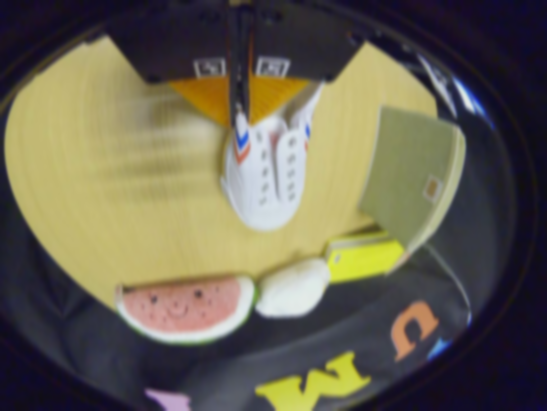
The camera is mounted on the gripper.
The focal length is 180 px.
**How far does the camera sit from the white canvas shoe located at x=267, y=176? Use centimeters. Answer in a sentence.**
I'd estimate 16.7 cm.

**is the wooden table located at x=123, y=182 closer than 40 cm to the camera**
yes

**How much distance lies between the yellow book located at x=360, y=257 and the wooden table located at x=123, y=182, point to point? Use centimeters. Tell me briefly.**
Just about 52.8 cm.

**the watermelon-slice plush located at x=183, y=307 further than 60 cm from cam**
no

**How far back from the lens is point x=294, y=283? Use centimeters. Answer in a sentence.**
It's roughly 35.2 cm from the lens.

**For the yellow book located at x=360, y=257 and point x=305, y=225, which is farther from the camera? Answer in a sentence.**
The yellow book located at x=360, y=257 is more distant.

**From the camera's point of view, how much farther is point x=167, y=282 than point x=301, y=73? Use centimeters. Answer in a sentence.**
Depth difference is 26.6 cm.

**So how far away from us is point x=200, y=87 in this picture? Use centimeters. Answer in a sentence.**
I'd say 7.9 cm.

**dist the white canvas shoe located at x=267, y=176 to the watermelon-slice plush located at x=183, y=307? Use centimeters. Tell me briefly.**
Best guess: 29.7 cm.

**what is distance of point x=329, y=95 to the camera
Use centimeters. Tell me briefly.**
Roughly 20.2 cm.

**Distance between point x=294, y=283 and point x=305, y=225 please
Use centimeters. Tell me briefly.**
Looks like 14.2 cm.

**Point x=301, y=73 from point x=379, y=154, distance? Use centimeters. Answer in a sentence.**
I'd say 32.1 cm.

